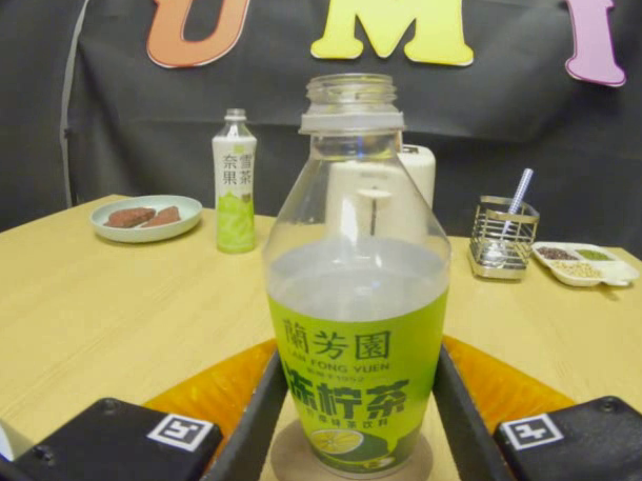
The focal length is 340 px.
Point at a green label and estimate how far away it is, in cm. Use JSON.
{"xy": [360, 365], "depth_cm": 9.5}
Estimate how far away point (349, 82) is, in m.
0.101
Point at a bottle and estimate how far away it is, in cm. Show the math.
Location: (356, 246)
Endpoints: (265, 276), (447, 276)
Size in pixels = 447 - 265 = 182 px
Real size ≈ 5.7 cm
Distance = focal length × real size / size in pixels = 340 × 5.7 / 182 = 10.6 cm
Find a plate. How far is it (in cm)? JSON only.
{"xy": [117, 234], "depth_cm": 41.2}
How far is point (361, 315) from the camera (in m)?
0.092
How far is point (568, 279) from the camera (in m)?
0.374
